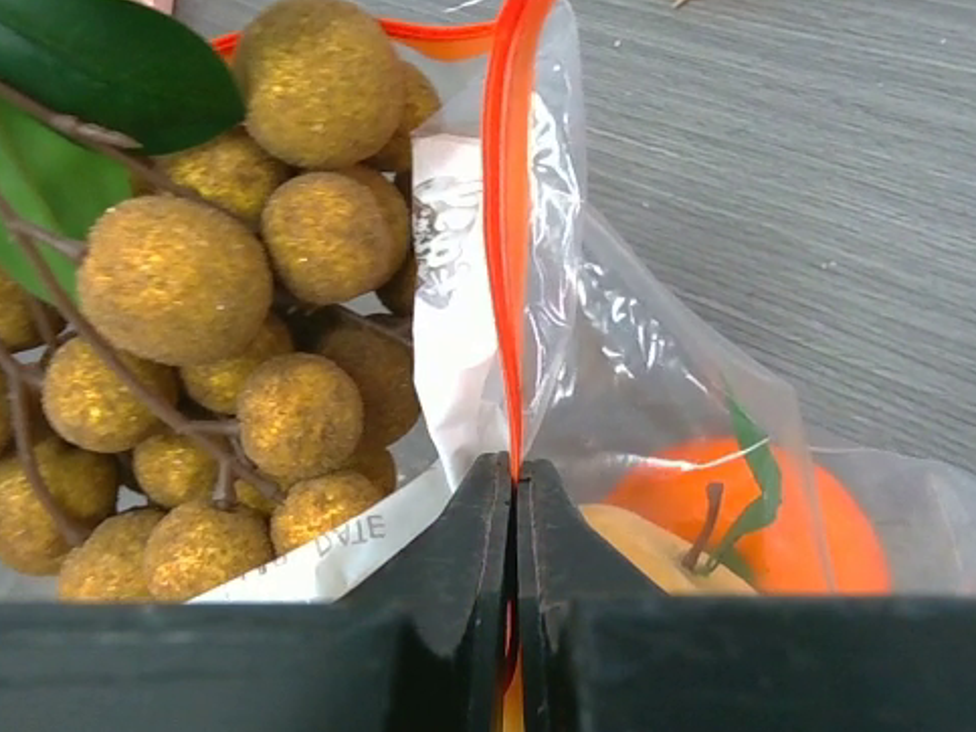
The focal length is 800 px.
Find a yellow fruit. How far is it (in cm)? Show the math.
Location: (174, 278)
Opposite edges: (153, 358), (199, 205)
Size in pixels = sqrt((199 - 153)^2 + (358 - 205)^2) = 160 px
Physical size: about 2.3 cm
Depth = focal length * physical size / size in pixels = 800 * 2.3 / 160 = 11.5 cm
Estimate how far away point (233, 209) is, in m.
0.126
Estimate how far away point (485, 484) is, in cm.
12.3
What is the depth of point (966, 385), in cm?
25.0
